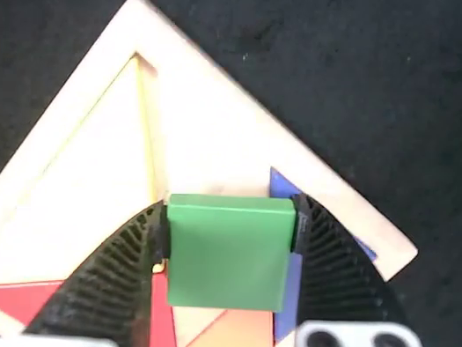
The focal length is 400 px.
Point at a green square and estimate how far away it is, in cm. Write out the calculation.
Pixel: (228, 258)
Endpoints: (169, 249), (289, 255)
Span in the image = √((289 - 169)² + (255 - 249)²) = 120 px
Physical span ≈ 3.7 cm
Distance from the camera = focal length × physical span / span in the image = 400 × 3.7 / 120 = 12.3 cm
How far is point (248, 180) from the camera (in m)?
0.135
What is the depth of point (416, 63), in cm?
12.3
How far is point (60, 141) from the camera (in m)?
0.127
